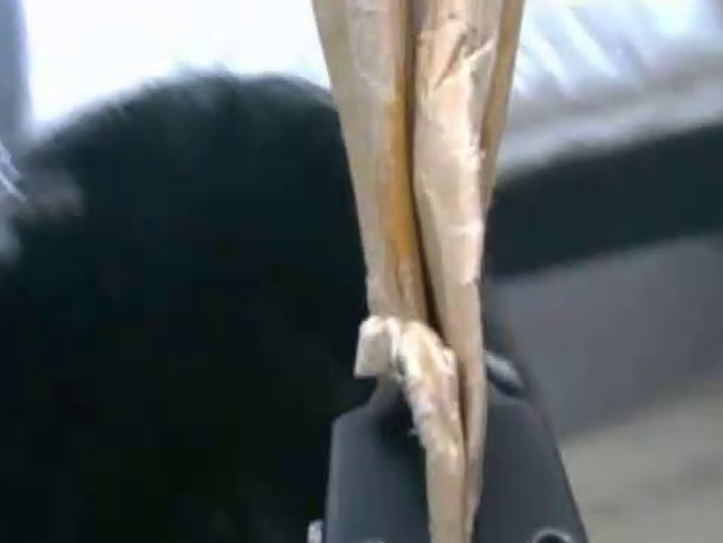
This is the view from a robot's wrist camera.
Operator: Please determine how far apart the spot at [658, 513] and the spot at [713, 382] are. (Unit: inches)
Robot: Looks like 13.3in.
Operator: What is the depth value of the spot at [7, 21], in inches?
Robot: Estimated at 26.9in.
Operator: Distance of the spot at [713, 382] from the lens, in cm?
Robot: Maybe 109.8cm.
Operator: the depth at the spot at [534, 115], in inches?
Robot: Somewhere near 34.5in.
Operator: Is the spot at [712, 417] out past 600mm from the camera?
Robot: yes
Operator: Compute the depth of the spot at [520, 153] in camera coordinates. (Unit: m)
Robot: Estimated at 0.885m.
